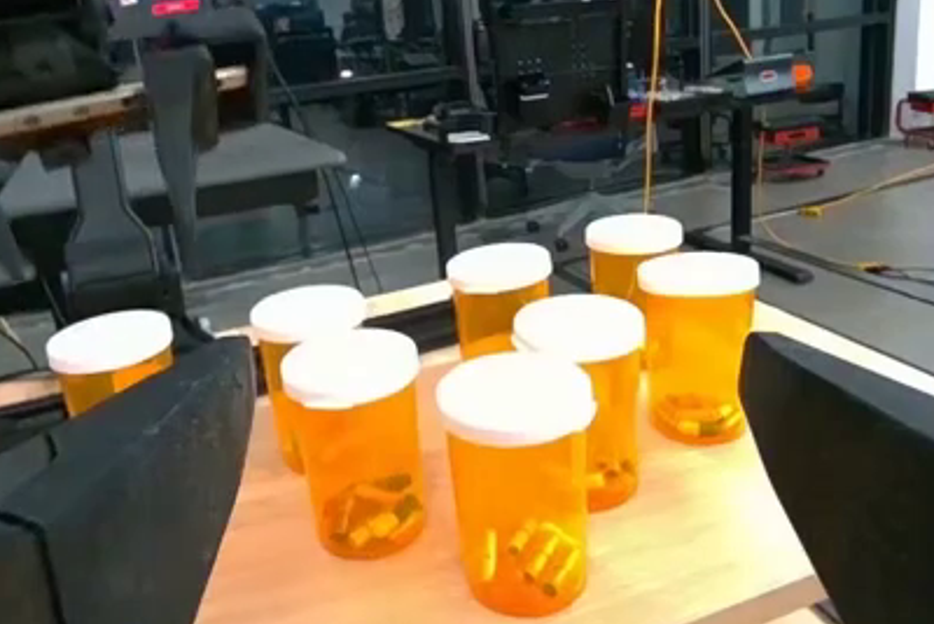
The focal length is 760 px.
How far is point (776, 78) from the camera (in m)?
2.966
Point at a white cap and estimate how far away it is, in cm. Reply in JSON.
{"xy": [512, 396], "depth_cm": 22.3}
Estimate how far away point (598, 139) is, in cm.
266.5
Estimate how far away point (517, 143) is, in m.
2.561
